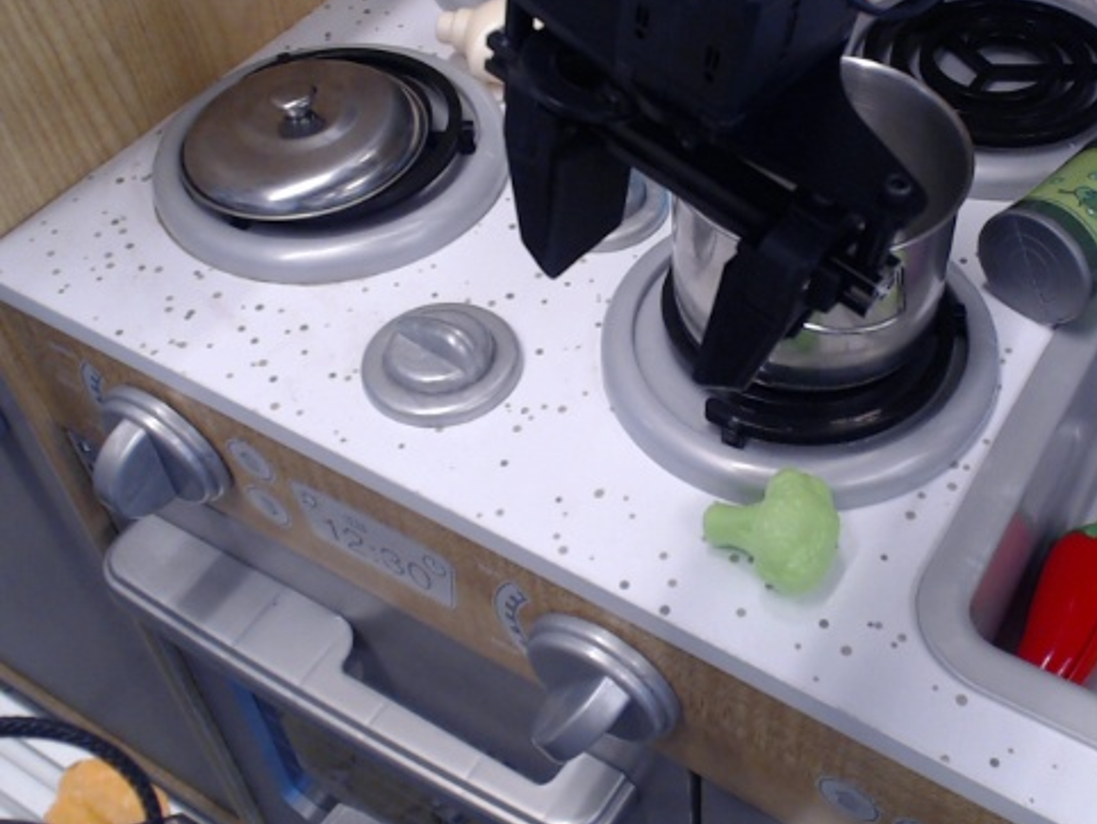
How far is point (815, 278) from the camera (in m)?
0.27
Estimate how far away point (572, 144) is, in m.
0.29
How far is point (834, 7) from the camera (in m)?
0.27
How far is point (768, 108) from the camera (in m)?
0.26
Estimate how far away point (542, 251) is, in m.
0.31
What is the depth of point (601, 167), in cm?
30.8
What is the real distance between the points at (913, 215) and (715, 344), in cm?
5.7
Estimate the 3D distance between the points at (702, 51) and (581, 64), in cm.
4.4
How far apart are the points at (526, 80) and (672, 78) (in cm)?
3.9
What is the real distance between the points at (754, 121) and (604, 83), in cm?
4.4
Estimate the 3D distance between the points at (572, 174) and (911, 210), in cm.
8.3
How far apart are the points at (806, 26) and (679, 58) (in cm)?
2.6
